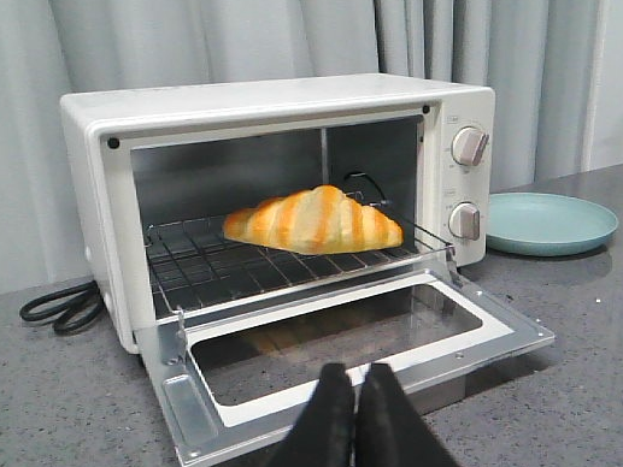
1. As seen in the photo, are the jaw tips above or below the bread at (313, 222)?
Below
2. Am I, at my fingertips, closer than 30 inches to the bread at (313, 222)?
Yes
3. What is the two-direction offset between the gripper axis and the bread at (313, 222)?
1.2 inches left, then 3.4 inches down
